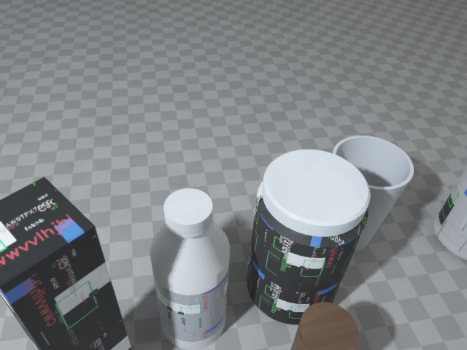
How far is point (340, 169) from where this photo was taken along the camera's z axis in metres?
0.301

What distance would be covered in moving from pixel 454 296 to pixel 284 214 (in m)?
0.223

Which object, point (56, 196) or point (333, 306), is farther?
point (333, 306)

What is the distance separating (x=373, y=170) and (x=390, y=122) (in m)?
0.203

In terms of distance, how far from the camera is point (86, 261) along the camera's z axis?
19.9cm

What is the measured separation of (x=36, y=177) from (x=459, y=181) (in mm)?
443

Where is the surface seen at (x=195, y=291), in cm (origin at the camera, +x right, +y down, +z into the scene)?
(-2.5, 7.7, 27.7)

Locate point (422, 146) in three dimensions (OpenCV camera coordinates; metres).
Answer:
(0.245, -0.036, 0.542)

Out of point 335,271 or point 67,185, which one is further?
point 67,185

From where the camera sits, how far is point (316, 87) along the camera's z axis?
63.4cm

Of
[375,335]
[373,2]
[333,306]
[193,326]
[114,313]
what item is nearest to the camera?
[114,313]

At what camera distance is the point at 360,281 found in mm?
393

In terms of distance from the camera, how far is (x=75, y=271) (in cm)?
19.7

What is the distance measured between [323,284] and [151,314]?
0.152 meters

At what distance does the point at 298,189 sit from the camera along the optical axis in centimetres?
28.5

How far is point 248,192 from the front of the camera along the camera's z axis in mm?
470

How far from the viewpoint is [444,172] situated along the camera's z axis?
0.508 m
